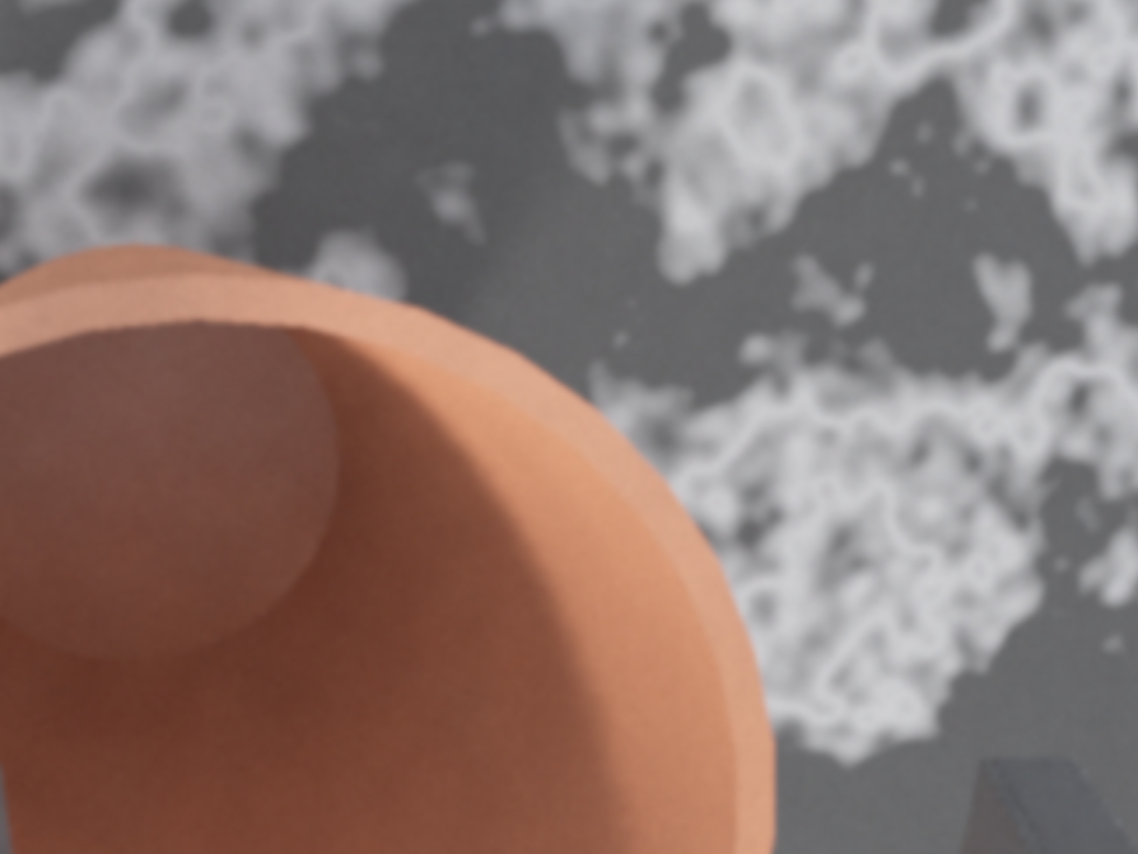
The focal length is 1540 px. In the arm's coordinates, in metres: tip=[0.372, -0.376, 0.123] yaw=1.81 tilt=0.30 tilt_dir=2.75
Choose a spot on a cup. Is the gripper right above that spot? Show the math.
Cup: at (218, 729)
Spot straight below the gripper: (319, 516)
Offset right in the image: about -0.016 m
Offset up in the image: about -0.021 m
Image right, in the arm's axes = (cos(yaw), sin(yaw)) = (cos(1.81), sin(1.81)) = (-0.237, 0.972)
Image up, in the arm's axes = (-sin(yaw), cos(yaw)) = (-0.972, -0.237)
Move = offset right * image right + offset up * image up = -0.016 * (-0.237, 0.972) + (-0.021) * (-0.972, -0.237) = (0.024, -0.011) m
New position = tip + move = (0.372, -0.376) + (0.024, -0.011) = (0.396, -0.387) m
Distance to move = sqrt(0.024^2 + (-0.011)^2) = 0.026 m
Lined up (within 0.02 m)? 0.026 >= 0.02, so no
